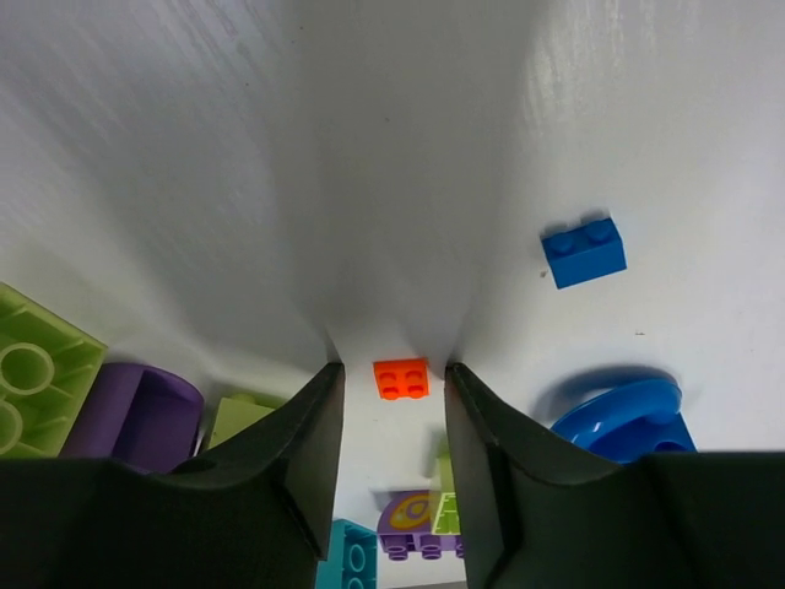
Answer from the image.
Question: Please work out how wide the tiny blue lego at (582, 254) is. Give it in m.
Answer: Around 0.015 metres, I'd say.

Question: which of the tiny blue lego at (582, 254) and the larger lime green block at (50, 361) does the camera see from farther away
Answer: Looks like the larger lime green block.

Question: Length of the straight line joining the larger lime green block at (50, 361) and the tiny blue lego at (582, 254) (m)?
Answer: It's about 0.135 metres.

